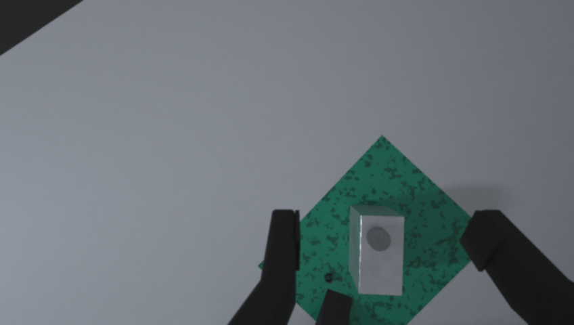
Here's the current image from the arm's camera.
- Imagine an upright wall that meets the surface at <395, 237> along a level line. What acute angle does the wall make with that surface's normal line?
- Approx. 0 degrees.
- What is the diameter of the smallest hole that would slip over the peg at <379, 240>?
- Approx. 28 millimeters.
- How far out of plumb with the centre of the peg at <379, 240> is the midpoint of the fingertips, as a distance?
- Approx. 105 millimeters.
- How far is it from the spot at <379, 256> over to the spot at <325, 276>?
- Approx. 113 millimeters.
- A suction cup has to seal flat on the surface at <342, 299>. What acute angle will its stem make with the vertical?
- Approx. 36 degrees.
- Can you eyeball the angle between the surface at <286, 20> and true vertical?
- Approx. 90 degrees.
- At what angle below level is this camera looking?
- Approx. 87 degrees.
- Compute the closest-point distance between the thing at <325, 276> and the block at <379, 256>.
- Approx. 28 millimeters.
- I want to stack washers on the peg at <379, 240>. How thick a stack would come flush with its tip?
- Approx. 13 millimeters.
